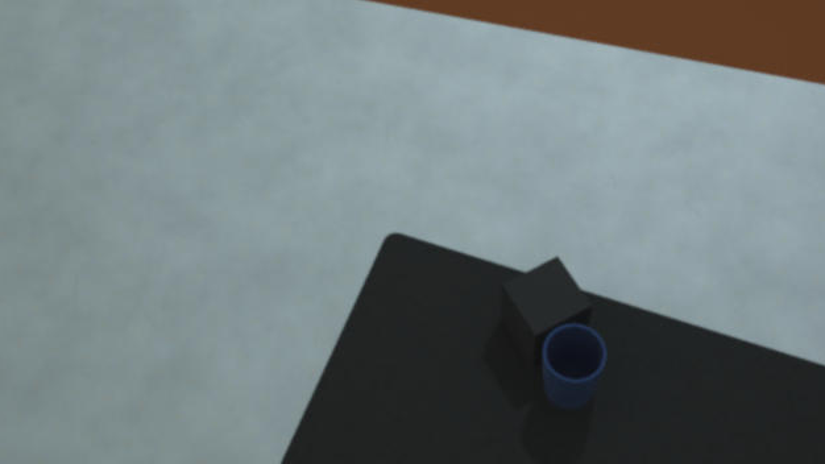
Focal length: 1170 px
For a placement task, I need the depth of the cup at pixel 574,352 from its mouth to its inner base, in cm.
7

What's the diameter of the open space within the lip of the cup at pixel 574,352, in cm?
5

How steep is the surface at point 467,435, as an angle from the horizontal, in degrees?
0

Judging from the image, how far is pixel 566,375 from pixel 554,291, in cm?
8

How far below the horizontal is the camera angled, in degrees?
59

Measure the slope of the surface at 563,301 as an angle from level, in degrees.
0

